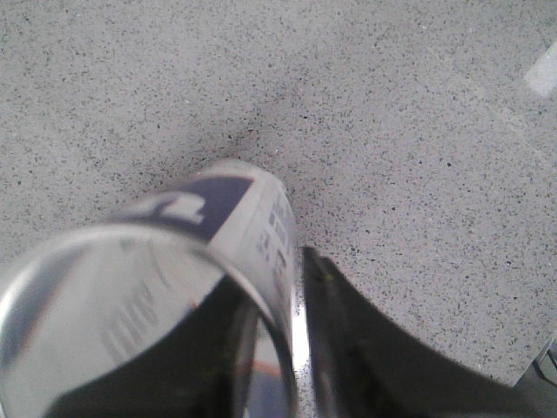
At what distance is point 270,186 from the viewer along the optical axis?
0.999 feet

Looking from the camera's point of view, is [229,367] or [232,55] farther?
[232,55]

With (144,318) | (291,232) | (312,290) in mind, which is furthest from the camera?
(291,232)

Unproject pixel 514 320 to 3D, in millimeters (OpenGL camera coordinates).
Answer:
(173, -96, -316)

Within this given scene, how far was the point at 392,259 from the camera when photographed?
0.316 metres

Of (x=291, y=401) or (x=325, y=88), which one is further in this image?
(x=325, y=88)

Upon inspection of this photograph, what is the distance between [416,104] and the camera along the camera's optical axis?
34.2 centimetres

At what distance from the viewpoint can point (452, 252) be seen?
32.2 cm

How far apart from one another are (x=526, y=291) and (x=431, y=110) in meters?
0.154

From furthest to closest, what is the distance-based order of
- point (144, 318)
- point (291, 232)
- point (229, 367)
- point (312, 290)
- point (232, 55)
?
1. point (232, 55)
2. point (291, 232)
3. point (144, 318)
4. point (312, 290)
5. point (229, 367)

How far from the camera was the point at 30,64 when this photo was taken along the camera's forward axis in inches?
12.61

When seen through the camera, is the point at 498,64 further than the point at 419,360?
Yes

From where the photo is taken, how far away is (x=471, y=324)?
0.313 meters

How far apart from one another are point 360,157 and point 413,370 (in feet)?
0.886

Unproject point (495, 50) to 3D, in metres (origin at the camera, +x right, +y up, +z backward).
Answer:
(0.180, 0.116, -0.358)

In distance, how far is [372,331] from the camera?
8.0cm

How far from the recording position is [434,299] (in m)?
0.314

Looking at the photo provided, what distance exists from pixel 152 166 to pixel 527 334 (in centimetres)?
30.1

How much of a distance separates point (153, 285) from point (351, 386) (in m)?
0.131

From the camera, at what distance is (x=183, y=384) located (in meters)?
0.064

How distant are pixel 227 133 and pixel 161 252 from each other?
15.2cm

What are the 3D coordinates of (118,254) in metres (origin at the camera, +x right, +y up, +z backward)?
(-0.078, -0.032, -0.208)

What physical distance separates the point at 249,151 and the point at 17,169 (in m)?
0.164
